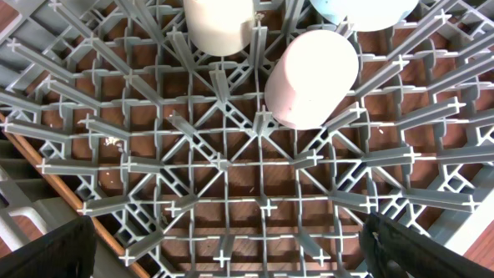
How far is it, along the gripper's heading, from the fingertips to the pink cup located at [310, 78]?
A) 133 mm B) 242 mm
A)
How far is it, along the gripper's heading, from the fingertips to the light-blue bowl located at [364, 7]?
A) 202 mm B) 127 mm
A)
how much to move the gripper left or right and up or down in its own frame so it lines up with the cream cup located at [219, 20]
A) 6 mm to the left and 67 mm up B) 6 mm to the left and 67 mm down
A)
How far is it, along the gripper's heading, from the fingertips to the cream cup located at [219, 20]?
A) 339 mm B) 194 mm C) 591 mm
B)
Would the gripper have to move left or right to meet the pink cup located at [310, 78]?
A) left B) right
B)
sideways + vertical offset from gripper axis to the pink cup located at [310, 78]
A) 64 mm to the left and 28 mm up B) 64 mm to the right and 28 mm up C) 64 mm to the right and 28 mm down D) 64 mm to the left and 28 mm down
B)
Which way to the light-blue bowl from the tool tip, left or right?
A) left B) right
B)
